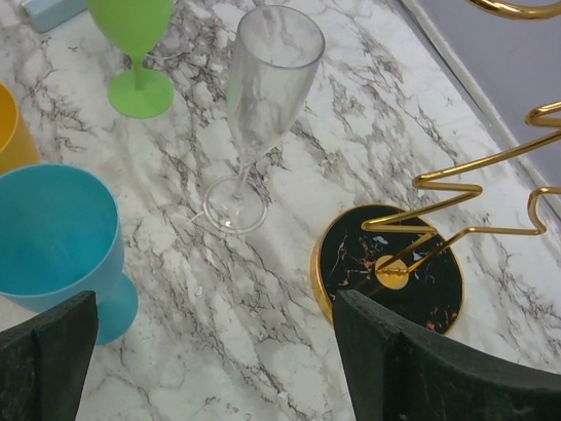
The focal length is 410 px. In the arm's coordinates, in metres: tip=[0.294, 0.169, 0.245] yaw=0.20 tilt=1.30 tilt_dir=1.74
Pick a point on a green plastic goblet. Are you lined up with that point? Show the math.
Green plastic goblet: pixel (135, 25)
Spot straight below the gripper: (187, 374)
Error right in the image ≈ -0.061 m
Error up in the image ≈ 0.276 m
Image right, in the arm's axes = (cos(yaw), sin(yaw)) = (cos(0.20), sin(0.20)) = (0.980, 0.199)
Image up, in the arm's axes = (-sin(yaw), cos(yaw)) = (-0.199, 0.980)
Move = error right × image right + error up × image up = -0.061 × (0.980, 0.199) + 0.276 × (-0.199, 0.980) = (-0.115, 0.258) m
New position = tip + move = (0.294, 0.169) + (-0.115, 0.258) = (0.179, 0.427) m
Distance to move = √((-0.115)² + 0.258²) = 0.282 m
Lined up (within 0.02 m)? 0.282 ≥ 0.02, so no
